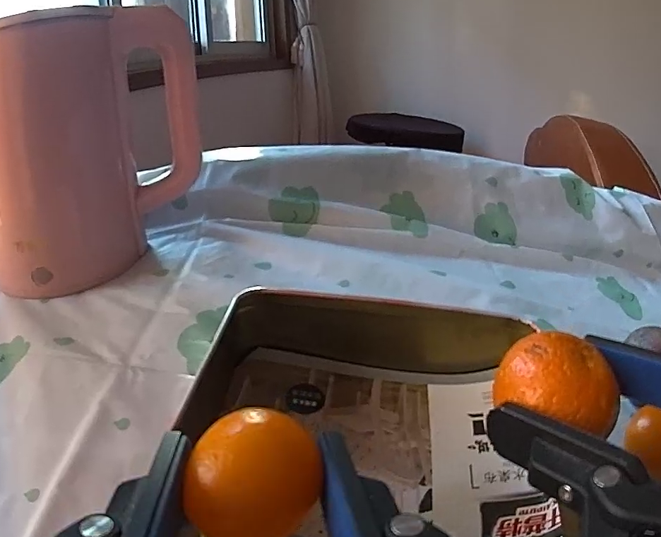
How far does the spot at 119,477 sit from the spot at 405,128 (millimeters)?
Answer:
2042
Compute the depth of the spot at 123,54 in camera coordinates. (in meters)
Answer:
0.27
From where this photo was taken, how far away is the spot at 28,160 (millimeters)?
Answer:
239
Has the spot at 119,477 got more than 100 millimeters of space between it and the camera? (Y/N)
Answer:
Y
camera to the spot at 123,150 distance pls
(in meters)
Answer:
0.29
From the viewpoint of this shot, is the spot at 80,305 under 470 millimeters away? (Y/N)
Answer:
Y
